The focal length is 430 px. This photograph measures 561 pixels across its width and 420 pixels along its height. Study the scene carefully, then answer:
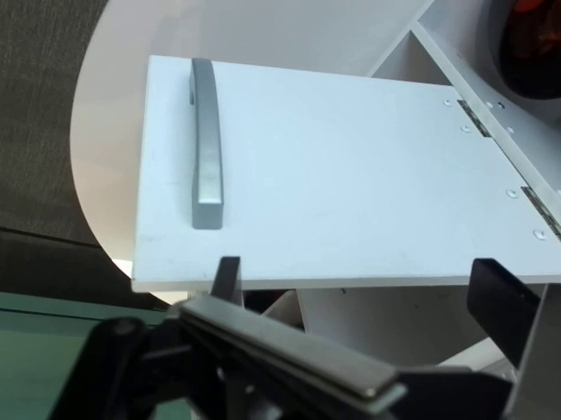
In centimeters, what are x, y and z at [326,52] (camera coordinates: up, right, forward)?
(18.5, 5.4, 50.4)

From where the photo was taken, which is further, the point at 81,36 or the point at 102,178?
the point at 81,36

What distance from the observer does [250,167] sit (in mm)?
222

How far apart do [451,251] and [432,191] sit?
1.62 inches

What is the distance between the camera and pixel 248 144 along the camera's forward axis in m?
0.23

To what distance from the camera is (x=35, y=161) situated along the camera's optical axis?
4.959 ft

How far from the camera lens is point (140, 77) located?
0.49 metres

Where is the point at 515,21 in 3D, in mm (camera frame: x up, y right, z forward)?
(179, 223, 409)

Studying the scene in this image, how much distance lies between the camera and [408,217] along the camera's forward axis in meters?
0.22

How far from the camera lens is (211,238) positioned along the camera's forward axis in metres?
0.19

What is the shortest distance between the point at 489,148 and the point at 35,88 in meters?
1.38

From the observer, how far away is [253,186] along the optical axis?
8.44 inches

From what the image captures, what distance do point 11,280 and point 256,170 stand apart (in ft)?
7.11

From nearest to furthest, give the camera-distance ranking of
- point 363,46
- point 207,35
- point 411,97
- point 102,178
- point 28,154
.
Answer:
1. point 411,97
2. point 207,35
3. point 363,46
4. point 102,178
5. point 28,154

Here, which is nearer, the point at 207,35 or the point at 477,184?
the point at 477,184

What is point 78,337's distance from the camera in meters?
1.66

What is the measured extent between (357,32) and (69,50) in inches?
40.88

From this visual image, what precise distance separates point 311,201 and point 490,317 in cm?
10.0

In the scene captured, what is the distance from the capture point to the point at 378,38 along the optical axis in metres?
0.50

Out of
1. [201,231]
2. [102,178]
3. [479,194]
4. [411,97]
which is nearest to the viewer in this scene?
[201,231]

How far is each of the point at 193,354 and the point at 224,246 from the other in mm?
84

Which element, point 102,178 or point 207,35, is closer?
point 207,35

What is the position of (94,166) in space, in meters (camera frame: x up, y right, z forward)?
(0.058, -0.249, 0.574)
